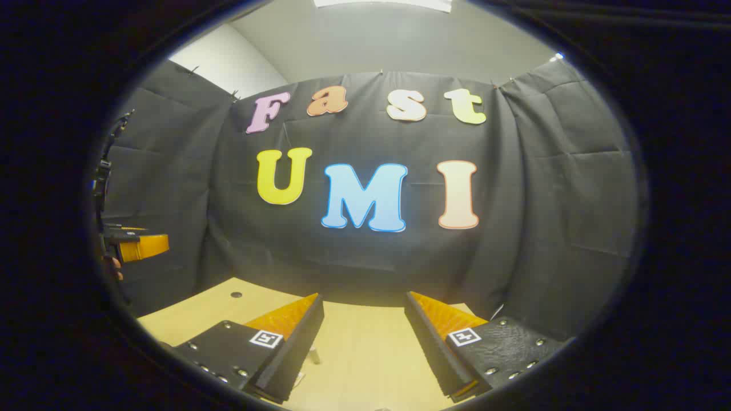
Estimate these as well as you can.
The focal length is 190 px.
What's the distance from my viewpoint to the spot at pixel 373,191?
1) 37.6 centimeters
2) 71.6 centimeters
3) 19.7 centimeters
2)
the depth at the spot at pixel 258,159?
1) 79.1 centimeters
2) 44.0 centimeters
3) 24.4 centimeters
1)
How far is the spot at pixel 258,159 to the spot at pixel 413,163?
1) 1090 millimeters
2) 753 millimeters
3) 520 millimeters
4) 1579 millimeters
2)
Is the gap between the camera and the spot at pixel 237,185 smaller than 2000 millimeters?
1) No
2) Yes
2)
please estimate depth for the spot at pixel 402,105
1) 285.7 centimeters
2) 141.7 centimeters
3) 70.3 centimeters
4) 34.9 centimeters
3)
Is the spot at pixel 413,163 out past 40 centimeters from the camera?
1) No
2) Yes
2)
